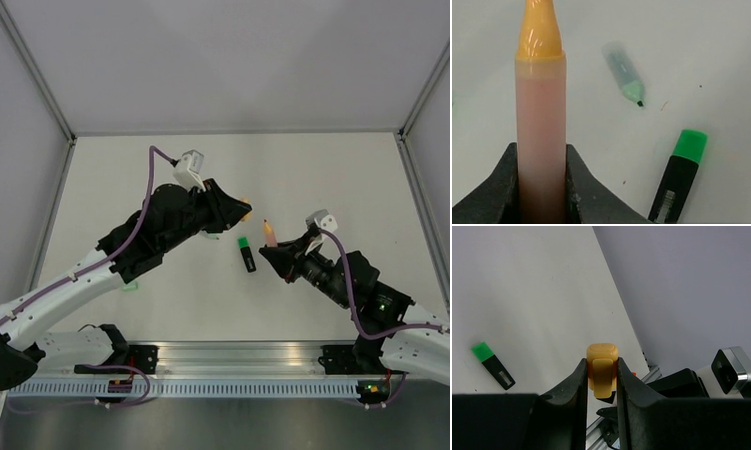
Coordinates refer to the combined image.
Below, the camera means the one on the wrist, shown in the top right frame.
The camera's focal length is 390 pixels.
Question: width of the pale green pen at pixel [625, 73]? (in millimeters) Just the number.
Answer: 28

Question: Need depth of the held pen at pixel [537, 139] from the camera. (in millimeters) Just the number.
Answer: 106

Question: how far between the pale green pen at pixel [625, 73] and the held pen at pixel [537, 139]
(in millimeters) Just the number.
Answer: 363

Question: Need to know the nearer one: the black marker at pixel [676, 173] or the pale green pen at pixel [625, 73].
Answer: black marker

